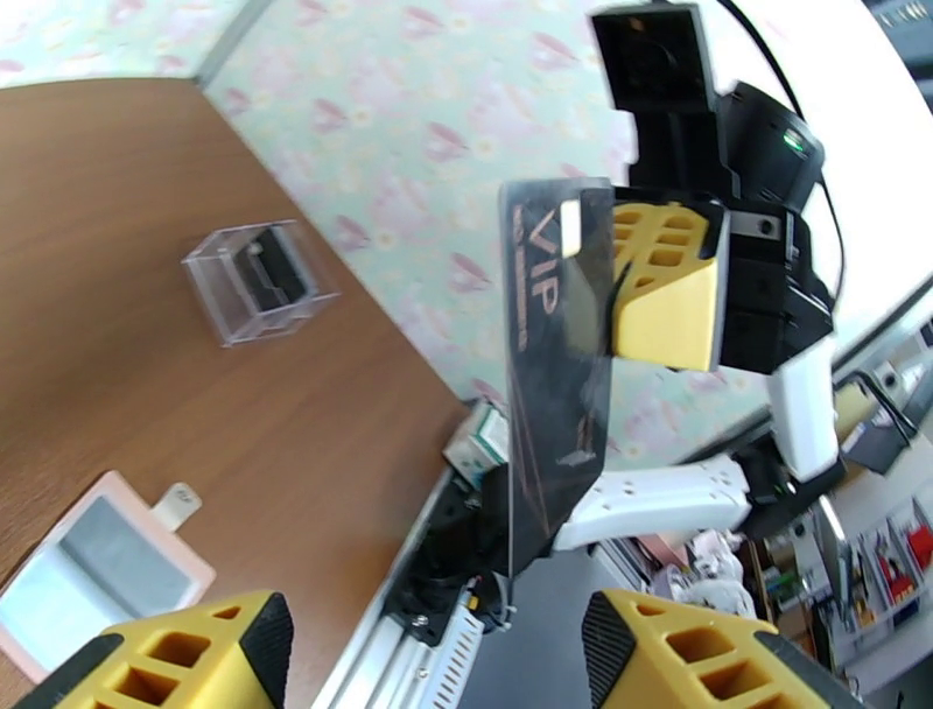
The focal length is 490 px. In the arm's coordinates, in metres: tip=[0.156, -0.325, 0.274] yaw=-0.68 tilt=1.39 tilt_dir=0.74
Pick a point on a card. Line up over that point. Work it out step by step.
Card: pixel (558, 350)
Where the gripper would land: (176, 685)
Offset right in the picture ~ -0.008 m (measured parallel to the ground, though from here the point appears right of the landing spot)
Offset up in the picture ~ 0.039 m
Picture right, in the arm's axes = (cos(yaw), sin(yaw)) = (cos(-0.68), sin(-0.68)) = (0.778, -0.629)
Picture up, in the arm's axes = (-sin(yaw), cos(yaw)) = (0.629, 0.778)
Move = offset right * picture right + offset up * picture up = -0.008 * (0.778, -0.629) + 0.039 * (0.629, 0.778) = (0.018, 0.035) m
Goal = tip + move = (0.156, -0.325) + (0.018, 0.035) = (0.174, -0.290) m
Distance to move = sqrt(0.018**2 + 0.035**2) = 0.039 m
Lined up to begin with (within 0.02 m)? 0.039 >= 0.02, so no
